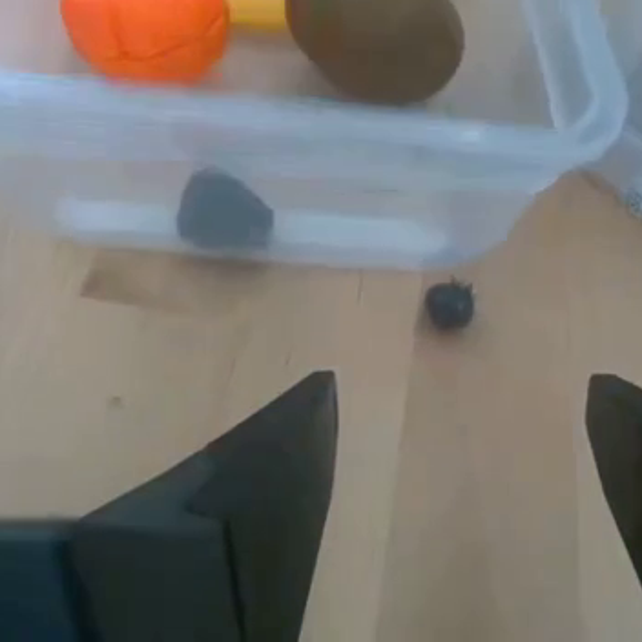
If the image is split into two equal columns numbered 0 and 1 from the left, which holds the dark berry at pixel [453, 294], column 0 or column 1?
column 1

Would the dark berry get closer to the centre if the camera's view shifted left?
no

